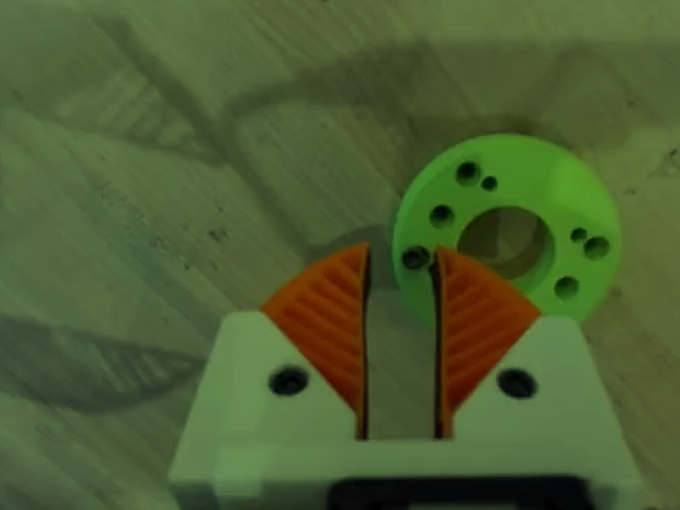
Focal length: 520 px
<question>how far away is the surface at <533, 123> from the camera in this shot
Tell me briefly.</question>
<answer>Looks like 20.1 cm.</answer>
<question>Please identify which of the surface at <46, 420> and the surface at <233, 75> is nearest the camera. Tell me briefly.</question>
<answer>The surface at <233, 75> is in front.</answer>
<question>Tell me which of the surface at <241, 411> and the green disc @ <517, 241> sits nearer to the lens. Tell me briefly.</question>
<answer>Pretty sure it's the surface at <241, 411>.</answer>
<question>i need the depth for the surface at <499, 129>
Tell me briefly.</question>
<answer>About 20.3 cm from the camera.</answer>
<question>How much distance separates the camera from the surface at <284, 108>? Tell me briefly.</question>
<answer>21.1 cm or so.</answer>
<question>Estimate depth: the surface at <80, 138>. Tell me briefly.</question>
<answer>Looks like 22.5 cm.</answer>
